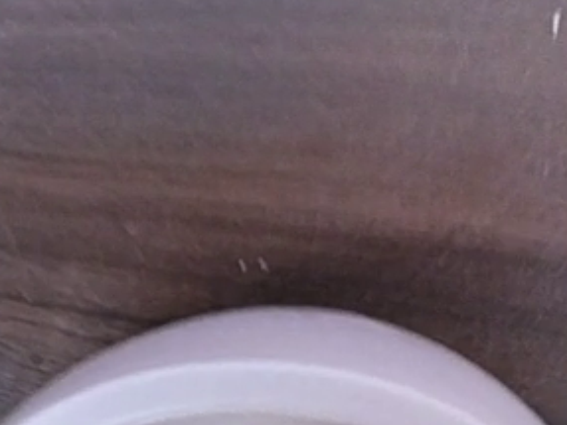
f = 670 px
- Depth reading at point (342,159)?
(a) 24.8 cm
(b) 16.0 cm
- (b)
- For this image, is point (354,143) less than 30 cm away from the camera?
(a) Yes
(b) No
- (a)
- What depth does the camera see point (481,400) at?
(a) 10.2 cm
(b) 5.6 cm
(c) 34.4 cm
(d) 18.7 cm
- (a)
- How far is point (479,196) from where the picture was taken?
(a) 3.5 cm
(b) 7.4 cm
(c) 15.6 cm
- (c)
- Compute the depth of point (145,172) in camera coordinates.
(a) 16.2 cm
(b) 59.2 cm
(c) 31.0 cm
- (a)
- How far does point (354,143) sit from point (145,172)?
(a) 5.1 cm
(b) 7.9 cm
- (a)
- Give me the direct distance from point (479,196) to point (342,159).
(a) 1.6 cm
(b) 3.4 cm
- (b)
